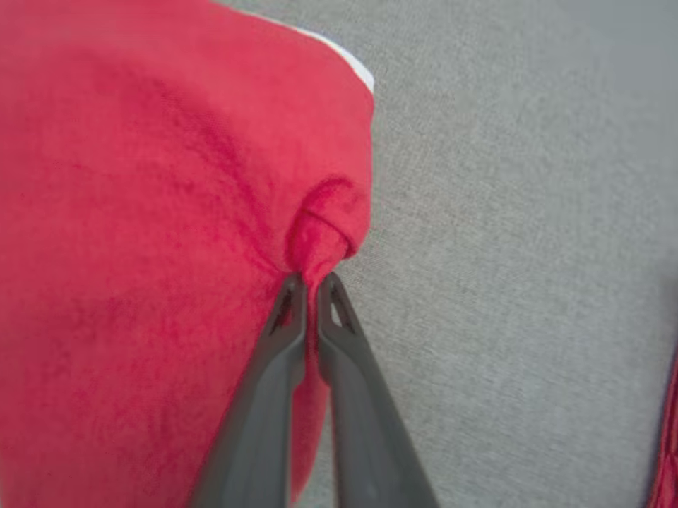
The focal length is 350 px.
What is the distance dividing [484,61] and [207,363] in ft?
0.670

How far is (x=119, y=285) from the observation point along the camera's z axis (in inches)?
4.50

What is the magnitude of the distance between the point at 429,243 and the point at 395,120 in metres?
0.060

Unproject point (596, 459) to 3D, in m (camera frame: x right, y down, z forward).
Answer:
(0.119, 0.096, 0.172)

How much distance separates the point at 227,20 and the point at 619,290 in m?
0.224

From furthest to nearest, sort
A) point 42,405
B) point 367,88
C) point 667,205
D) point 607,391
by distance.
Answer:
point 667,205, point 607,391, point 367,88, point 42,405

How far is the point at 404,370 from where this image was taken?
14.9 cm

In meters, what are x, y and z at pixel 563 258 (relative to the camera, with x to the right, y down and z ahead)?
(0.109, 0.002, 0.183)

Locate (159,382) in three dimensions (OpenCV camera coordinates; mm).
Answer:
(-61, 44, 113)

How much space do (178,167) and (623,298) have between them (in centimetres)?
22.1

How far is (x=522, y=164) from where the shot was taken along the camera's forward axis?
186 mm

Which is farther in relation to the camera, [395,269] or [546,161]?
[546,161]

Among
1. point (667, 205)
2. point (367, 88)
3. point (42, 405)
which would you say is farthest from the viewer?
point (667, 205)

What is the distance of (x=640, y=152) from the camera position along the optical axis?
0.219 m

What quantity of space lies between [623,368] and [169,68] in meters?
0.245

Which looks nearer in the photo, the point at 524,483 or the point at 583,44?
the point at 524,483

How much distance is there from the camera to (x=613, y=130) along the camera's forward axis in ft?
0.705

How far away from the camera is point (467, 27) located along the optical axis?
0.198m

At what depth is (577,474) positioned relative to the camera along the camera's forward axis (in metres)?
0.167

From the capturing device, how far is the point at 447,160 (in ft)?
0.565

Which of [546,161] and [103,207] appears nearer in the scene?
[103,207]

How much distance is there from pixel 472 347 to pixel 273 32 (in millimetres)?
155

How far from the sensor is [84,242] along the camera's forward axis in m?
0.113
